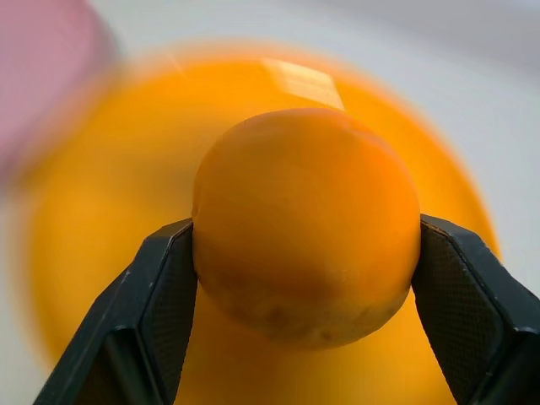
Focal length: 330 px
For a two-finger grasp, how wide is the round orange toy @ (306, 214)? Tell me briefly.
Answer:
The round orange toy @ (306, 214) measures 5.6 centimeters across.
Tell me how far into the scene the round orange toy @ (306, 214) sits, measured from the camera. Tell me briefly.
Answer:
Looking through the camera, the round orange toy @ (306, 214) is about 7.2 centimeters away.
